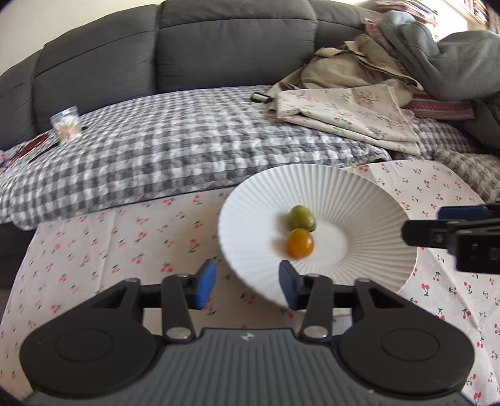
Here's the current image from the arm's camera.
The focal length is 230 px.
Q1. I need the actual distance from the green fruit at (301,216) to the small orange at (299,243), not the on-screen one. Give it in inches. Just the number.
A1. 1.5

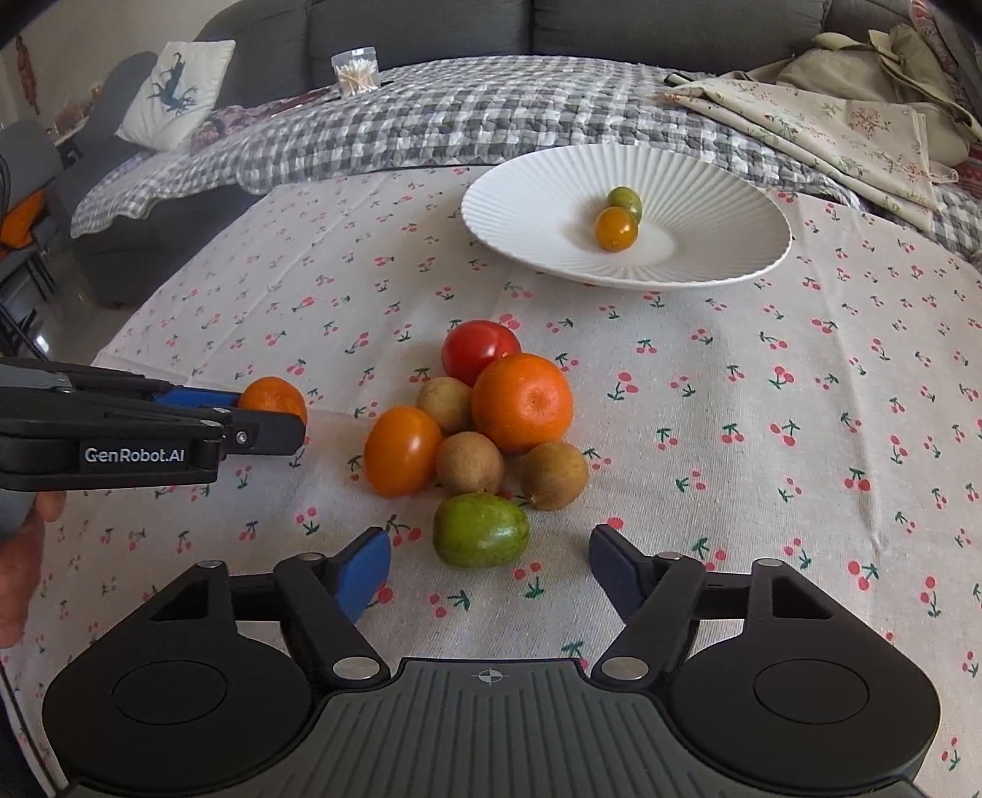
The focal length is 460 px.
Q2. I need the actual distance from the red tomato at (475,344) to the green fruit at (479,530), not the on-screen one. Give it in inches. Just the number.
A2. 3.5

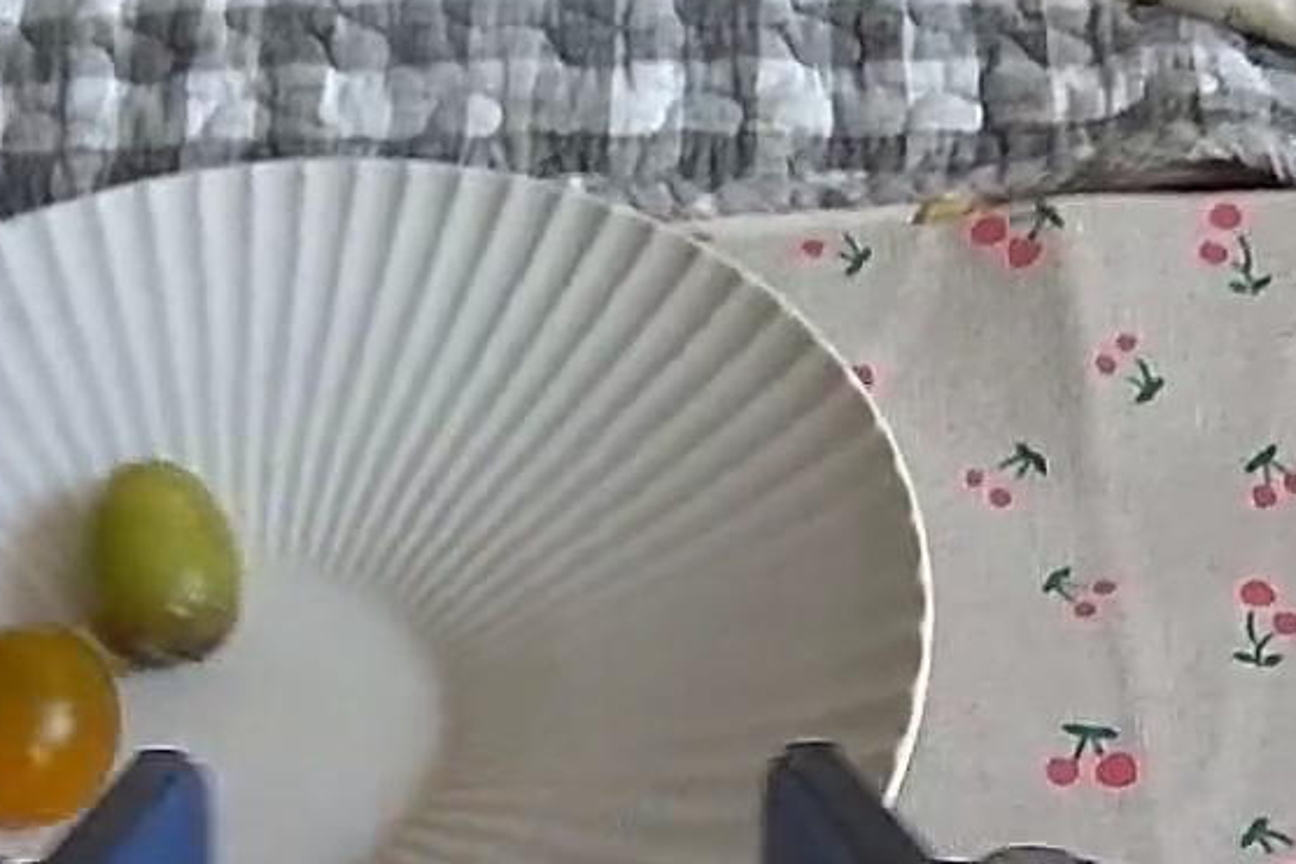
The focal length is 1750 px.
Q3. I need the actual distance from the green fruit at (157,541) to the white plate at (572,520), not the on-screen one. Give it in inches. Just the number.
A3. 2.6

